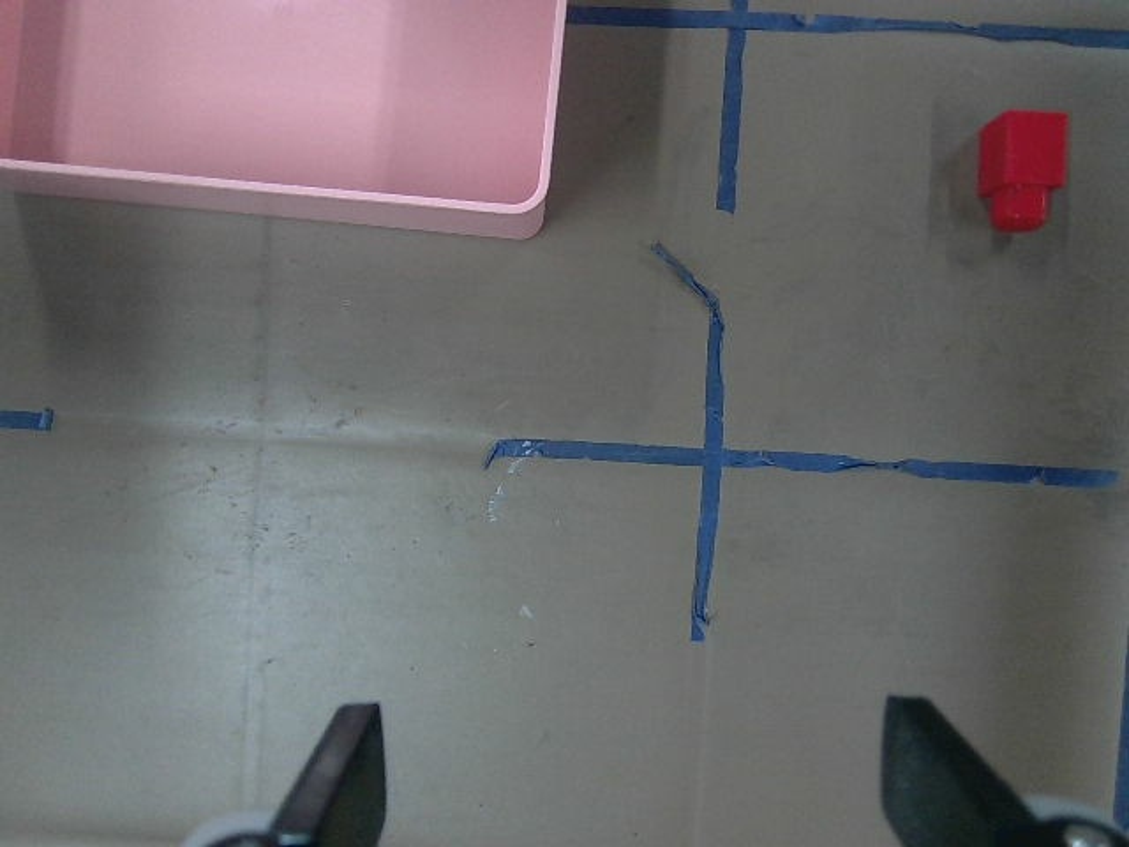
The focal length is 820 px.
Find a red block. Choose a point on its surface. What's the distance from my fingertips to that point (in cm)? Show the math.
Where the fingertips would meet: at (628, 719), depth ≈ 16.0 cm
Red block: at (1020, 142), depth ≈ 41.3 cm
Ahead = object depth - fingertip depth = 41.3 - 16.0 = 25.3 cm
Right of the fingertips ≈ 21.6 cm
Down from the fingertips ≈ -20.0 cm
Total distance = √(ahead² + right² + down²) = √(25.3² + 21.6² + (-20.0)²) = 38.8 cm
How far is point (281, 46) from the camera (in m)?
0.450
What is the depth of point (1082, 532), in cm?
44.7
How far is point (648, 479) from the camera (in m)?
0.453
